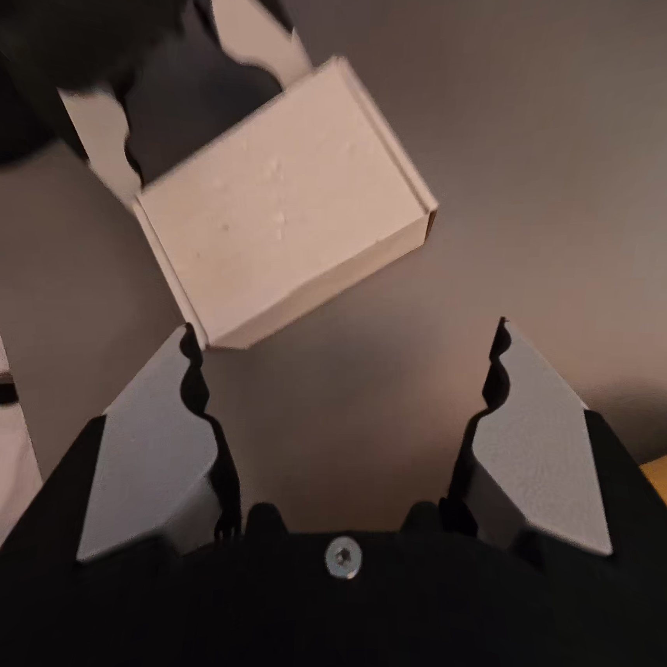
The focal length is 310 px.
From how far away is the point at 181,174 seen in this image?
0.199 meters

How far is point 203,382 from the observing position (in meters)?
0.106

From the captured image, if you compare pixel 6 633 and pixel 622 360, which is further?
pixel 622 360

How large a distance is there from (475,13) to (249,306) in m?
0.260

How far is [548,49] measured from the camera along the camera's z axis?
0.691 ft

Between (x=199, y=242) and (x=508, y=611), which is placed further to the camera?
(x=199, y=242)

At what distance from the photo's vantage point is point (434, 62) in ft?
0.741

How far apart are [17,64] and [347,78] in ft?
0.505

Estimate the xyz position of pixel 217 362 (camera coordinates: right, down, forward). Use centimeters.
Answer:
(-9.0, 2.3, 24.8)

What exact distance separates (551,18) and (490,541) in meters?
0.319

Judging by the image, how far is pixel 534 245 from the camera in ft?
0.679

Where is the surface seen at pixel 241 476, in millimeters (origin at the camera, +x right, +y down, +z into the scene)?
(-69, 109, 239)

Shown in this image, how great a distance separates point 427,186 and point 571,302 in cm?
12.5

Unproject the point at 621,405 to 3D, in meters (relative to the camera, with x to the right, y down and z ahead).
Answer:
(0.184, 0.047, 0.191)

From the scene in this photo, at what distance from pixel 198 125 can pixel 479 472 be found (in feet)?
1.022

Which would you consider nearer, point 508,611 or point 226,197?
point 508,611

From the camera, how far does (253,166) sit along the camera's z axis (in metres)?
0.190

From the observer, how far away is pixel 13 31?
0.137m

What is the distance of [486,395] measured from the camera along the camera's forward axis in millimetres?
103

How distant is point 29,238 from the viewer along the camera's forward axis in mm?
289

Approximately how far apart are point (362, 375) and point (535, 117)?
213 mm
